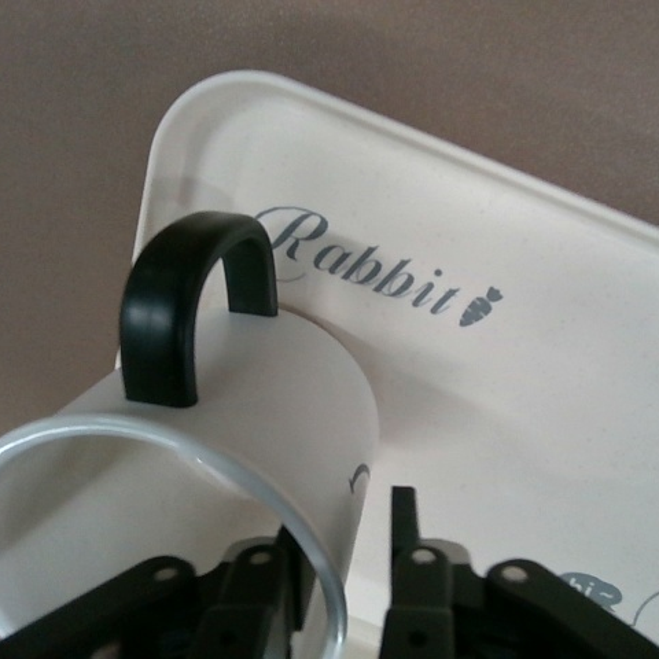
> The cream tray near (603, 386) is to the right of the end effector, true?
yes
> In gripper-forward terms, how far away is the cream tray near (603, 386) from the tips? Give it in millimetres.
approximately 20 mm
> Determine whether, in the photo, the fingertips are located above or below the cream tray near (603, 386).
below
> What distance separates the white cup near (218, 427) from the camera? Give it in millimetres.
approximately 114 mm
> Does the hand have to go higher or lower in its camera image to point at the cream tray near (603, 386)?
up
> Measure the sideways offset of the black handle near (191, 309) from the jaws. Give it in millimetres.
left 31 mm
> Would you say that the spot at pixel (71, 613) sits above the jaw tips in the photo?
no
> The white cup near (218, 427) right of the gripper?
no
